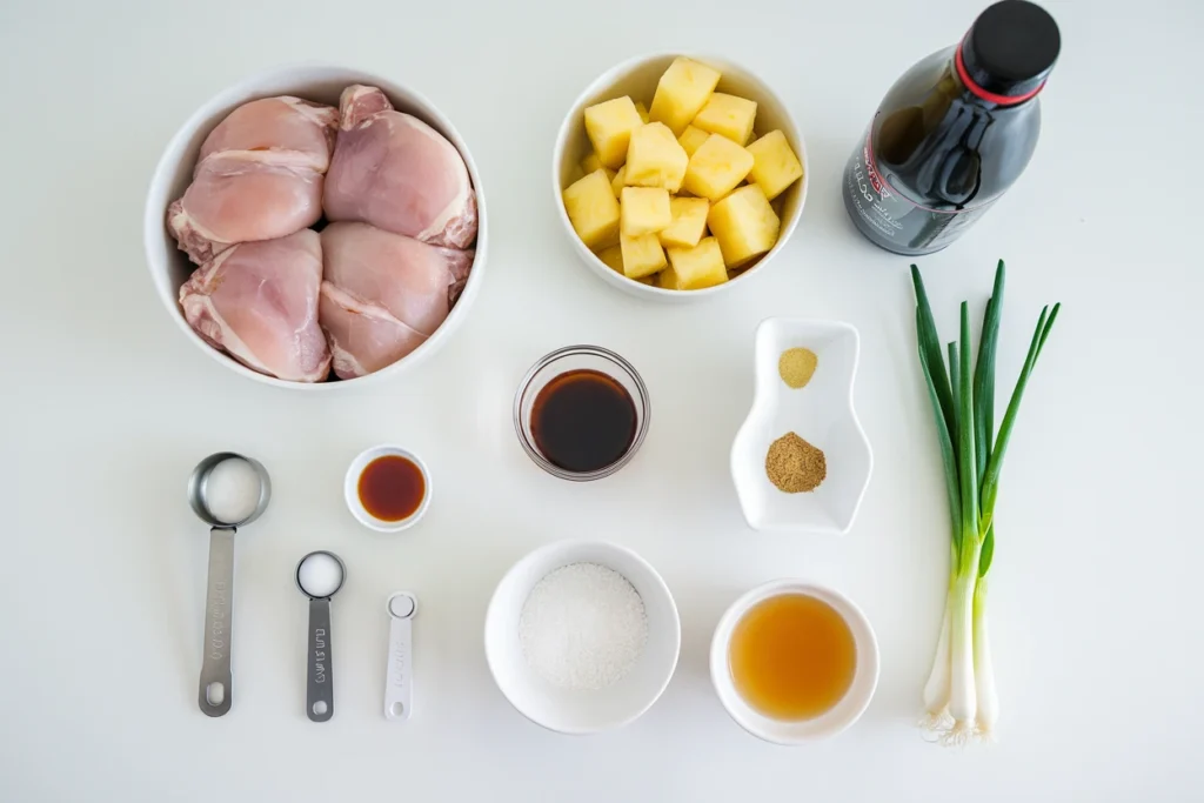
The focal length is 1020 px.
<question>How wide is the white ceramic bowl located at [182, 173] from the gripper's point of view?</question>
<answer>18 centimeters</answer>
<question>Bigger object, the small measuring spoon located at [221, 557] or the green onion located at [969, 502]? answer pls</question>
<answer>the green onion</answer>
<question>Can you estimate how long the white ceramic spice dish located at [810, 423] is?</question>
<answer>12 centimeters</answer>
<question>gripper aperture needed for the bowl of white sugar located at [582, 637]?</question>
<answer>11 centimeters</answer>
